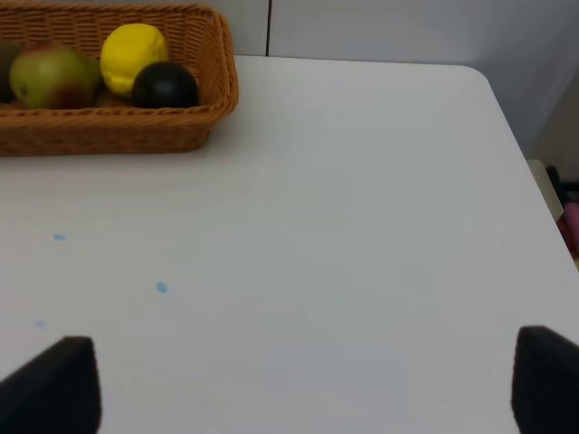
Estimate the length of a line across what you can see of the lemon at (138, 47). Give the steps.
Physical size: about 7.6 cm
Endpoints: (104, 80), (158, 29)
Size in the image = sqrt((158 - 104)^2 + (80 - 29)^2) = 74 px
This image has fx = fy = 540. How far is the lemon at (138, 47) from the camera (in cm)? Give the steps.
Distance = focal length * physical size / size in the image = 540 * 7.6 / 74 = 55.5 cm
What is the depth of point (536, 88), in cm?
72.8
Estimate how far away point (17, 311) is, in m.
0.419
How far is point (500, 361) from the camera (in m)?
0.423
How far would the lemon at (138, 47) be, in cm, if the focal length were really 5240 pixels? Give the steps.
Distance = focal length * physical size / size in the image = 5240 * 7.6 / 74 = 538.2 cm
